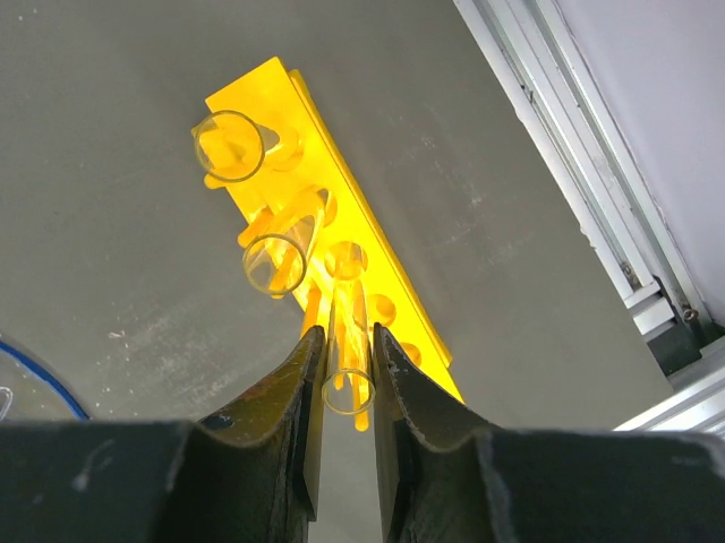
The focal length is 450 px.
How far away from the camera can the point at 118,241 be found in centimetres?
30.9

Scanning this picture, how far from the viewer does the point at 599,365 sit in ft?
1.17

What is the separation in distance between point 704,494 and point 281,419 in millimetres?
58

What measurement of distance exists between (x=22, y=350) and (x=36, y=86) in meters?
0.19

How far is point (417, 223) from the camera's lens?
0.31 m

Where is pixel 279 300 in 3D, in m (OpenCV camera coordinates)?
(-0.061, 0.018, 0.327)

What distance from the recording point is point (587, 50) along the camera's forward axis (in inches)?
12.45

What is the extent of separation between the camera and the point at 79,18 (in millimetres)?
265

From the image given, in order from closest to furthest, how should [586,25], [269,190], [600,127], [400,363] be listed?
[400,363]
[269,190]
[586,25]
[600,127]

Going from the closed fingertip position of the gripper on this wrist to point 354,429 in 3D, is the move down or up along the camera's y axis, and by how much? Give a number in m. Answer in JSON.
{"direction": "down", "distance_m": 0.108}

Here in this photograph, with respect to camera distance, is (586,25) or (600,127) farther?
(600,127)

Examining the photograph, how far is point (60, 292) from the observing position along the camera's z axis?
0.32 meters

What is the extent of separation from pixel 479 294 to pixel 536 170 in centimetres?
9.7

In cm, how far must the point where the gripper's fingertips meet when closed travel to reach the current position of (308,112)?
11.1

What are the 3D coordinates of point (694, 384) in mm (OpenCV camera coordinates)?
(278, 91, 366)

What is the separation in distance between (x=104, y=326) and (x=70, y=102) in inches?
6.17

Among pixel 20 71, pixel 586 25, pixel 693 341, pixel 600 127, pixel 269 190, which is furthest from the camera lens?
pixel 693 341

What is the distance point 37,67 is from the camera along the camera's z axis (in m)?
0.27

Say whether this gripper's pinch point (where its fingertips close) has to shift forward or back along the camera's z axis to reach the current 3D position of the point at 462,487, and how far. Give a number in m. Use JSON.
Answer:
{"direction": "back", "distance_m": 0.112}

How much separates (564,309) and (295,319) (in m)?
0.21

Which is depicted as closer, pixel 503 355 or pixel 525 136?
pixel 525 136

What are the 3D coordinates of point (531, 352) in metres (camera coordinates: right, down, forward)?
(0.134, 0.061, 0.351)

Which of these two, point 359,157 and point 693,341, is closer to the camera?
point 359,157

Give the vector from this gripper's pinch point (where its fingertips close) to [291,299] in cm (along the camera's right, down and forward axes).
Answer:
(-4.8, -0.2, 17.9)

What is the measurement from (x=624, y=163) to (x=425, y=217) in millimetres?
174

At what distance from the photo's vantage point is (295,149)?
204mm

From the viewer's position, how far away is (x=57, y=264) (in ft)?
1.03
